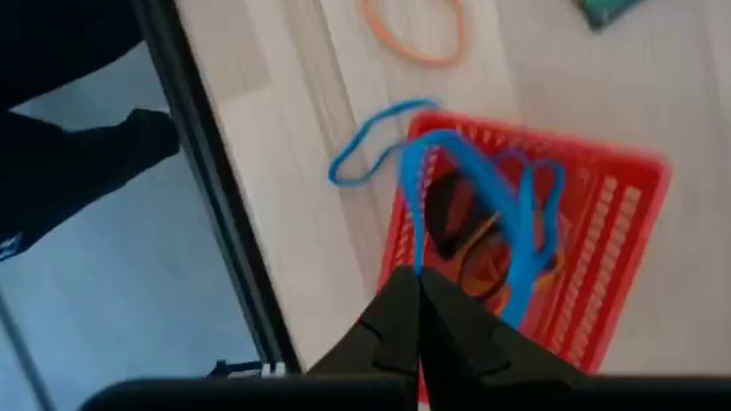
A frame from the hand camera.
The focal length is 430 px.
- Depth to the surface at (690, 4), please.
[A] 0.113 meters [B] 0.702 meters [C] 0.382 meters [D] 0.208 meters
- [D] 0.208 meters
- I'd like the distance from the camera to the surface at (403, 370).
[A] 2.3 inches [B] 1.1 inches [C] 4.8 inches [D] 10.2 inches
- [A] 2.3 inches
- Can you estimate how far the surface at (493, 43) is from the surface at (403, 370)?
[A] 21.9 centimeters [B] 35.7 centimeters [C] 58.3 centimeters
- [A] 21.9 centimeters
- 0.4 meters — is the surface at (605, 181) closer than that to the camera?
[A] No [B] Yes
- [B] Yes
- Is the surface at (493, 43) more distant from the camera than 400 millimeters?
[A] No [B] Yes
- [A] No
